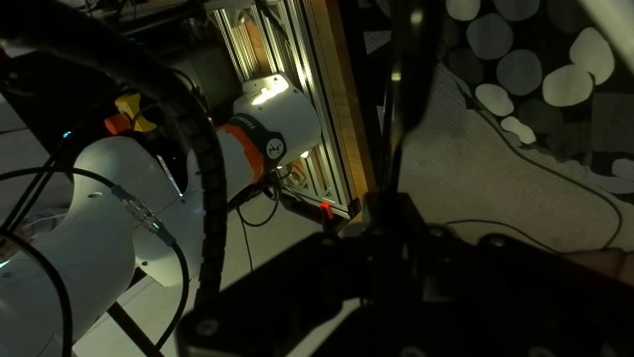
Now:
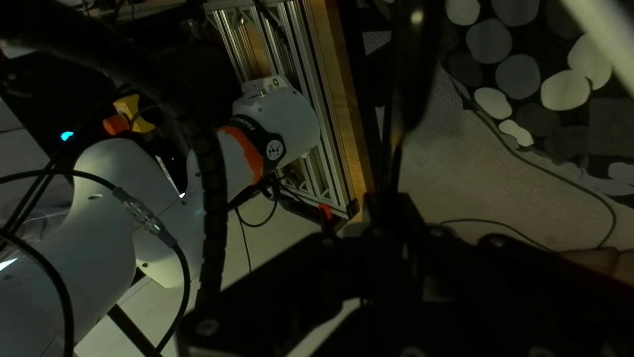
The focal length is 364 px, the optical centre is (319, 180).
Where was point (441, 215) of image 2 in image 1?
[444, 216]
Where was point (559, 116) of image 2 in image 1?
[561, 112]
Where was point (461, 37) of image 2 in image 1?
[462, 33]
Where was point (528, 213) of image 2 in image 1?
[533, 213]
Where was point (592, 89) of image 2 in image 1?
[595, 84]
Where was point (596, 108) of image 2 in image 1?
[599, 103]
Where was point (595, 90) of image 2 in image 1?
[597, 85]
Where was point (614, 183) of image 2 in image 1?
[618, 181]
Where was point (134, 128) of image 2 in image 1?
[136, 127]
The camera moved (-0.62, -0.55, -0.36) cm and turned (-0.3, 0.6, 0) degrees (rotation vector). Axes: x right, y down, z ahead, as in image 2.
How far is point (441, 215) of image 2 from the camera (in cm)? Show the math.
In image 1: (444, 216)
Lens distortion: small
With the camera's turn undone = (444, 216) rotated by (0.3, -0.6, 0) degrees = (440, 214)
Disparity in x = 440 − 441 = -1 px, too small to triangulate
Estimated depth ≈ 176.5 cm
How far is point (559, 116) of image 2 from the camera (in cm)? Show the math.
In image 1: (561, 112)
Lens distortion: small
With the camera's turn undone = (561, 112) rotated by (0.3, -0.6, 0) degrees = (556, 110)
Disparity in y = 110 − 116 = -6 px, too small to triangulate
Estimated depth ≈ 44.4 cm
